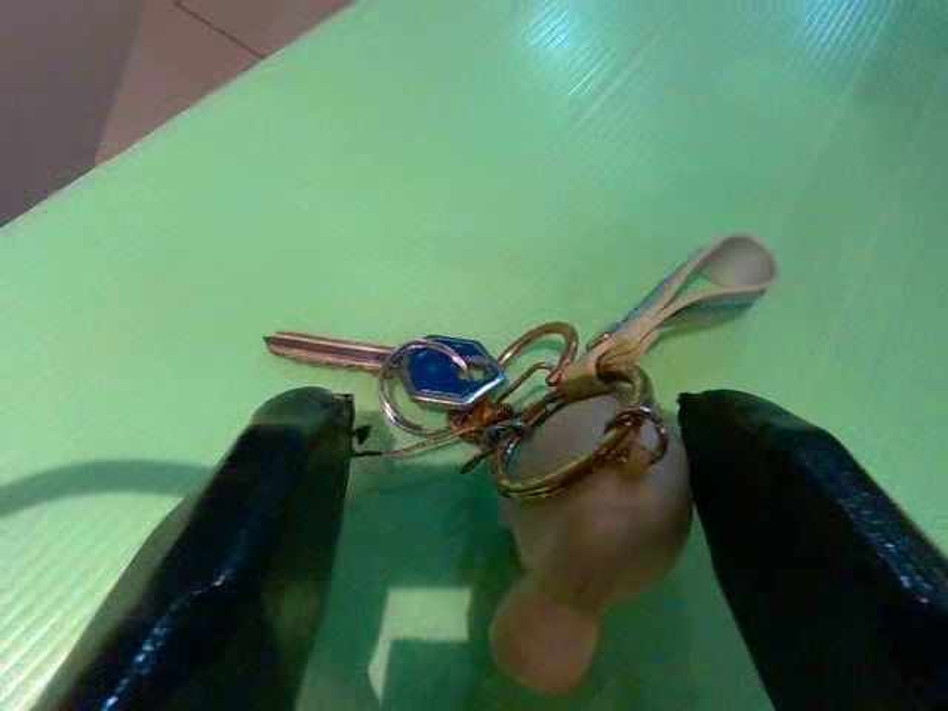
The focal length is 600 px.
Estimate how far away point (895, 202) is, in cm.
16.5
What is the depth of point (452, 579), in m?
0.10
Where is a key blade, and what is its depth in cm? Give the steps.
Location: (288, 344)
Endpoints: (266, 343), (385, 359)
Size in the image = √((385 − 266)² + (359 − 343)²) = 120 px
Physical size ≈ 2.4 cm
Depth = focal length × physical size / size in the image = 600 × 2.4 / 120 = 12.0 cm
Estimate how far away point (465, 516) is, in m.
0.11
